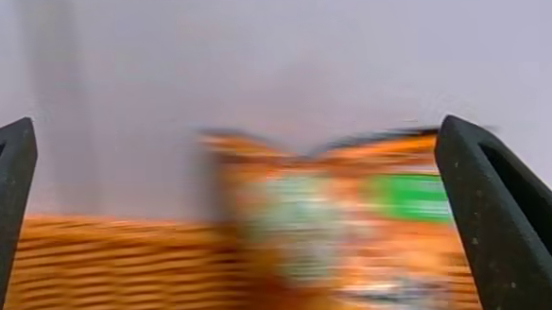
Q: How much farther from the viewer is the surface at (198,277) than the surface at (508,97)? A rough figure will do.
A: Just about 2 inches.
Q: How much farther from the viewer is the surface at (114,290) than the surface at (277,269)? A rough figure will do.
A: Just about 2 inches.
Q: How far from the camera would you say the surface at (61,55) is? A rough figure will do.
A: Looks like 9 inches.
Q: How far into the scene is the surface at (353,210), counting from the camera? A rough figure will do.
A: Somewhere near 9 inches.
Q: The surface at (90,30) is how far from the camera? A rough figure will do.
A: About 8 inches from the camera.
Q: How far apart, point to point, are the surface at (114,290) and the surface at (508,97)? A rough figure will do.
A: Roughly 8 inches.
